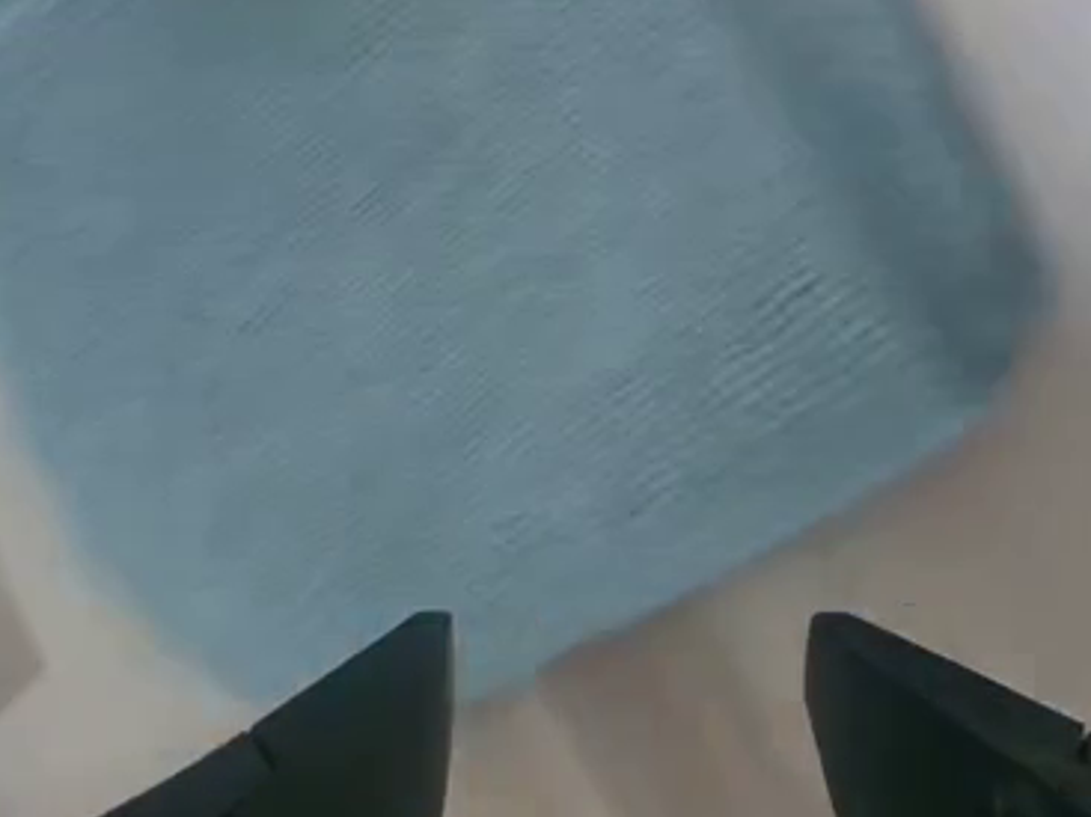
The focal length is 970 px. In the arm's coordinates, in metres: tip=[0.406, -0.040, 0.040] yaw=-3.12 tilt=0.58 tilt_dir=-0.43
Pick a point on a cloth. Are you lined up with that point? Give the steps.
Cloth: pixel (480, 251)
Spot straight below the gripper: (769, 564)
Gap right in the picture ≈ -0.048 m
Gap up in the picture ≈ 0.050 m
Picture right, in the arm's axes = (cos(yaw), sin(yaw)) = (cos(-3.12), sin(-3.12)) = (-1.000, -0.022)
Picture up, in the arm's axes = (-sin(yaw), cos(yaw)) = (0.022, -1.000)
Move = gap right × picture right + gap up × picture up = -0.048 × (-1.000, -0.022) + 0.050 × (0.022, -1.000) = (0.049, -0.049) m
Goal = tip + move = (0.406, -0.040) + (0.049, -0.049) = (0.455, -0.089) m
Distance to move = √(0.049² + (-0.049)²) = 0.069 m
Lined up (within 0.02 m)? 0.069 ≥ 0.02, so no
